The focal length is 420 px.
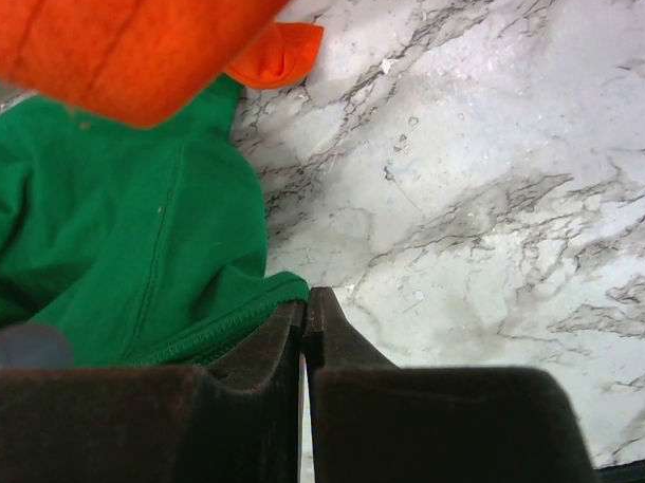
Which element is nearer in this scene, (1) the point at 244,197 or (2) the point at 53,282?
(1) the point at 244,197

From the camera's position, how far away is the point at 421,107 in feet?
0.833

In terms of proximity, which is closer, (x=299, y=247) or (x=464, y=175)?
(x=464, y=175)

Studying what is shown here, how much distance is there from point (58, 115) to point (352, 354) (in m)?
0.288

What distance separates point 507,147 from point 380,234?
0.094m

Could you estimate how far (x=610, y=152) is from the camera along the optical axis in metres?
0.241

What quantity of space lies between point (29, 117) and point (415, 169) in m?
0.259

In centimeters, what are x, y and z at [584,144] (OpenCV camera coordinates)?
(15.6, -5.8, 24.2)

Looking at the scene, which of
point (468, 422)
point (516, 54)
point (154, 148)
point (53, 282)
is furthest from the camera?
point (53, 282)

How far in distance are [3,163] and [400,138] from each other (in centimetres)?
27.6

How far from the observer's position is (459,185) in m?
0.261

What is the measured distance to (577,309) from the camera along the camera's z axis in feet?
0.870

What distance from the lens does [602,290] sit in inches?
10.22

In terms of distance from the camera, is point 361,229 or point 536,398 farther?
point 361,229

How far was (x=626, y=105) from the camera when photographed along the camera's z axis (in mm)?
234

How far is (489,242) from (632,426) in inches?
6.46

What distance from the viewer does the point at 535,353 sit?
277mm

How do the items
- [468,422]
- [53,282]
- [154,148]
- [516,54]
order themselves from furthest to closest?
[53,282] > [154,148] > [516,54] > [468,422]

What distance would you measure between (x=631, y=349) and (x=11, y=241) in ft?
1.434

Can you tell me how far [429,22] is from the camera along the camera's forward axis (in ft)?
0.794

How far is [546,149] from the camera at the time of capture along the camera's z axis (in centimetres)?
24.7

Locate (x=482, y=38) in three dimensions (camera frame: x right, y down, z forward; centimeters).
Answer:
(9.3, -11.8, 23.9)

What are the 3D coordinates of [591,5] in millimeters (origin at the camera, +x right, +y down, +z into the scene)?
(149, -131, 226)
